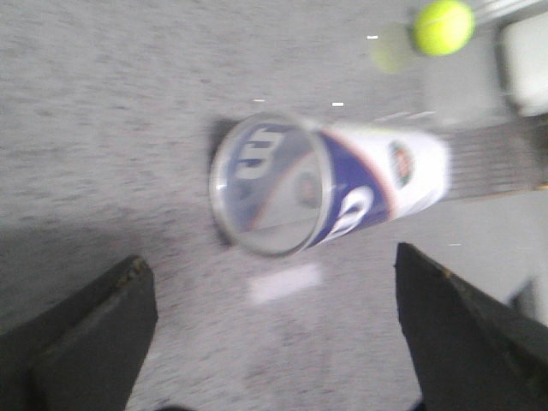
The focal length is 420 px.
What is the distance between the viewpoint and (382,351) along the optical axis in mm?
347

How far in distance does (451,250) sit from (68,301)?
19.36 inches

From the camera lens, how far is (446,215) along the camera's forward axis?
1.671 feet

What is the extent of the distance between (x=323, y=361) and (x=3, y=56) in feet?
0.833

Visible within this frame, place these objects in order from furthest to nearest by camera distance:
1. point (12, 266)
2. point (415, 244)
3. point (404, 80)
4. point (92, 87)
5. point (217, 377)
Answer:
point (404, 80)
point (415, 244)
point (217, 377)
point (92, 87)
point (12, 266)

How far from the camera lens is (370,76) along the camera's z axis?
421 mm

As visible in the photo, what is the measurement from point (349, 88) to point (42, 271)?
0.976 feet

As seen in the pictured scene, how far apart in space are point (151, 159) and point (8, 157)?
0.211 feet

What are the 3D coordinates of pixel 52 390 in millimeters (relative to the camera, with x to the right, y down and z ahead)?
(-35, 32, 66)

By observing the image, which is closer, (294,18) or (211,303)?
(211,303)

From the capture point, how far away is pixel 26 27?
0.184 meters

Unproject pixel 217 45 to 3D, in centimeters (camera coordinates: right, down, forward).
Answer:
(-3.6, -9.0, 26.8)

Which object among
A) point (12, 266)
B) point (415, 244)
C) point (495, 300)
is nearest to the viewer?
point (495, 300)

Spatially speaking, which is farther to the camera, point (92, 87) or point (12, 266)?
point (92, 87)

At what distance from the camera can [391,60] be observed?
0.465 m

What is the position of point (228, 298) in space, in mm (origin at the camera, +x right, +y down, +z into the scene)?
(-26, 63, 237)

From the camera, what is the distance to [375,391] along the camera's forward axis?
33.0cm

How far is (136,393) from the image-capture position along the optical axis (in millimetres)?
189

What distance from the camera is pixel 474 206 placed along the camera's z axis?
1.961ft

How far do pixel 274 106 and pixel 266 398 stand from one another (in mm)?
188

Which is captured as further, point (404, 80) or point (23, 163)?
point (404, 80)

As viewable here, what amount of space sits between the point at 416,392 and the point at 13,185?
36.3 cm

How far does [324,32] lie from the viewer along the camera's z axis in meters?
0.371
